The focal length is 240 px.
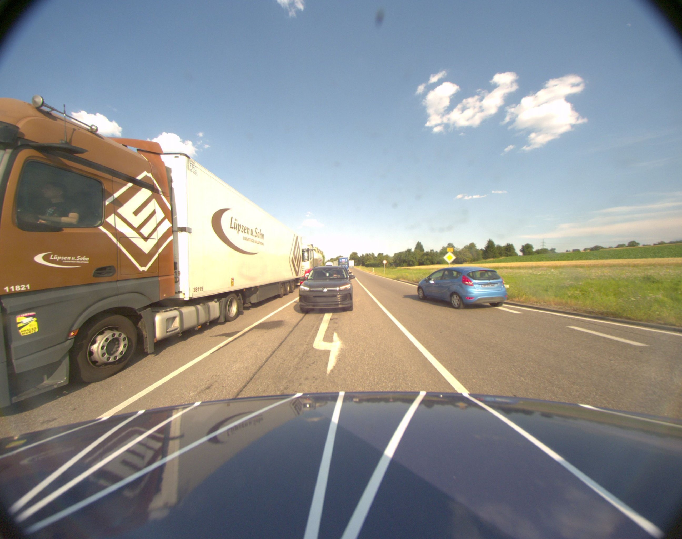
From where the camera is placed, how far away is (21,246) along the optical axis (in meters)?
2.58

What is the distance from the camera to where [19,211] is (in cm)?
417

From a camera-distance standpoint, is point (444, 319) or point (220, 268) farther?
point (444, 319)

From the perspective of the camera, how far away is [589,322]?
639cm

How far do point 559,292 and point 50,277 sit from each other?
15.6 metres

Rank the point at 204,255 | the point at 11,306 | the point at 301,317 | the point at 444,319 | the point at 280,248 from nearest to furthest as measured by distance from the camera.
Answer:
the point at 11,306, the point at 204,255, the point at 444,319, the point at 301,317, the point at 280,248

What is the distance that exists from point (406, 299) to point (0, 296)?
37.4ft

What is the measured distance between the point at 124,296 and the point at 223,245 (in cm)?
303

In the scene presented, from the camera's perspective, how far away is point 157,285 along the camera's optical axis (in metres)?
4.36

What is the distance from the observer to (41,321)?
8.82ft

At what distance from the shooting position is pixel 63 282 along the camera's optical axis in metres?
2.91

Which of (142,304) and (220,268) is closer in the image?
(142,304)

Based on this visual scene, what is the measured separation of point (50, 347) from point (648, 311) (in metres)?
12.7

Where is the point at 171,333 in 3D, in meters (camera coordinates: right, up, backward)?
(-3.34, -1.19, -4.69)

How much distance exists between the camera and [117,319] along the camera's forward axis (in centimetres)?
355

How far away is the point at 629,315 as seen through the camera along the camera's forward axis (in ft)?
18.8

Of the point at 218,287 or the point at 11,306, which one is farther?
the point at 218,287

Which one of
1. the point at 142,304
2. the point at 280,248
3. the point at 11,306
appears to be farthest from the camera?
the point at 280,248

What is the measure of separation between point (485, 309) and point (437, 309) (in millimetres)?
2103

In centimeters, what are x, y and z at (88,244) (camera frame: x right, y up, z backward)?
(-338, 36, -319)

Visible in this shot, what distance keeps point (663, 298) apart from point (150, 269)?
14176mm

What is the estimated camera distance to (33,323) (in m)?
2.62

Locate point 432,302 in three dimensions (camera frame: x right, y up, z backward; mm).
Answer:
(3565, -1200, -9463)
